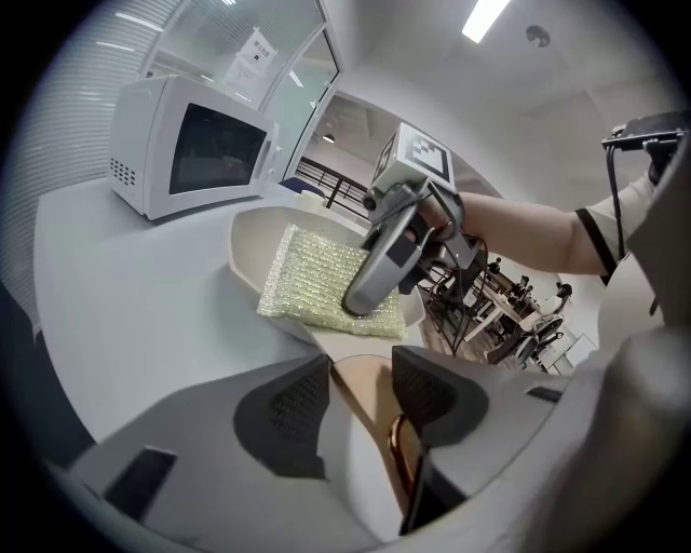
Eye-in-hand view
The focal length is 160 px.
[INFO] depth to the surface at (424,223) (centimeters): 14.6
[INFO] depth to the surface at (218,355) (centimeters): 12.9
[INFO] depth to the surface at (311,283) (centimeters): 11.6
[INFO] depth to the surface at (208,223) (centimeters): 26.8
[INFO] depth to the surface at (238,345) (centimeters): 15.1
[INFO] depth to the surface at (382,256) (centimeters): 12.5
